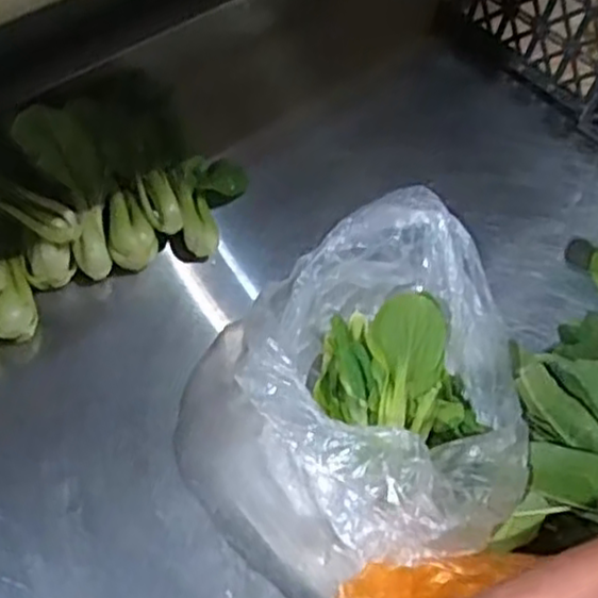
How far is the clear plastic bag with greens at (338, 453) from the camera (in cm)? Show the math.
Edges: (391, 191), (391, 556)
Physical size ≈ 27.7 cm
Size in pixels = 556 - 191 = 365 px
Focal length ≈ 790 px
Distance from the camera = focal length · physical size / size in pixels = 790 · 27.7 / 365 = 60.0 cm
